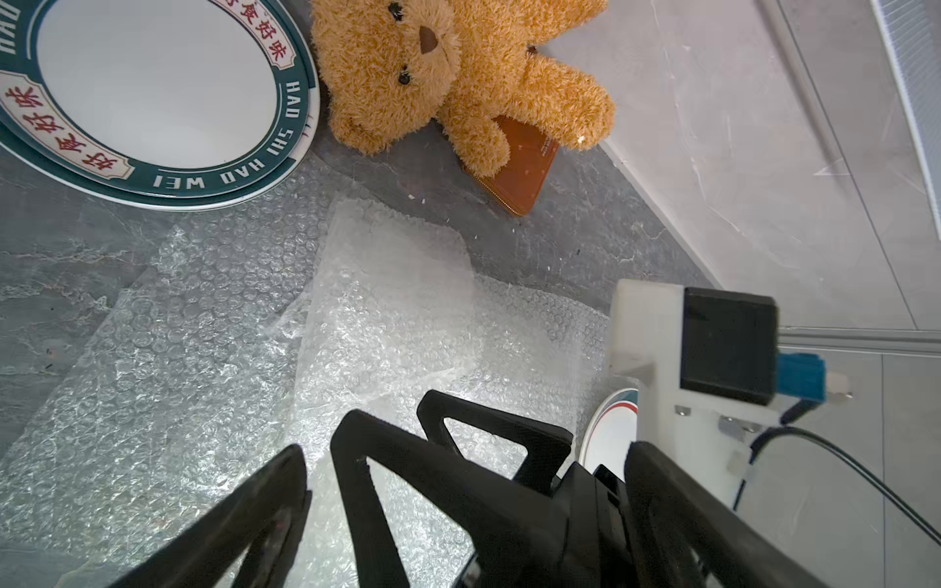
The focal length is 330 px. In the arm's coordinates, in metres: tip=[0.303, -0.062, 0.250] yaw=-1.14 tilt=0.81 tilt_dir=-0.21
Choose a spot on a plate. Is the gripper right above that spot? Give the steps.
Plate: at (161, 101)
Where the gripper would land: (468, 472)
Error right in the picture ~ -0.126 m
Error up in the picture ~ 0.195 m
Picture right, in the arm's axes = (cos(yaw), sin(yaw)) = (cos(-1.14), sin(-1.14)) = (0.418, -0.909)
Picture up, in the arm's axes = (-sin(yaw), cos(yaw)) = (0.909, 0.418)
Move = error right * picture right + error up * picture up = -0.126 * (0.418, -0.909) + 0.195 * (0.909, 0.418) = (0.125, 0.196) m
New position = tip + move = (0.303, -0.062) + (0.125, 0.196) = (0.428, 0.134) m
Length of the move = sqrt(0.125**2 + 0.196**2) = 0.232 m
Lined up (within 0.02 m)? 0.232 >= 0.02, so no
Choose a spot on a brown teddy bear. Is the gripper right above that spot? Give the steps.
Brown teddy bear: at (416, 62)
Where the gripper would land: (468, 472)
Error right in the picture ~ 0.037 m, after correcting for the viewing angle (in raw pixels, the point is left of the landing spot)
Error up in the picture ~ 0.241 m
Picture right, in the arm's axes = (cos(yaw), sin(yaw)) = (cos(-1.14), sin(-1.14)) = (0.418, -0.909)
Picture up, in the arm's axes = (-sin(yaw), cos(yaw)) = (0.909, 0.418)
Move = error right * picture right + error up * picture up = 0.037 * (0.418, -0.909) + 0.241 * (0.909, 0.418) = (0.235, 0.067) m
New position = tip + move = (0.303, -0.062) + (0.235, 0.067) = (0.538, 0.005) m
Length of the move = sqrt(0.235**2 + 0.067**2) = 0.244 m
Lined up (within 0.02 m)? 0.244 >= 0.02, so no
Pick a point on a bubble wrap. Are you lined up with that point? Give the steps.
Bubble wrap: at (413, 325)
Where the gripper would land: (468, 472)
Error right in the picture ~ 0.076 m, after correcting for the viewing angle (in raw pixels, the point is left of the landing spot)
Error up in the picture ~ 0.049 m
Picture right, in the arm's axes = (cos(yaw), sin(yaw)) = (cos(-1.14), sin(-1.14)) = (0.418, -0.909)
Picture up, in the arm's axes = (-sin(yaw), cos(yaw)) = (0.909, 0.418)
Move = error right * picture right + error up * picture up = 0.076 * (0.418, -0.909) + 0.049 * (0.909, 0.418) = (0.076, -0.049) m
New position = tip + move = (0.303, -0.062) + (0.076, -0.049) = (0.379, -0.111) m
Length of the move = sqrt(0.076**2 + (-0.049)**2) = 0.090 m
Lined up (within 0.02 m)? 0.090 >= 0.02, so no
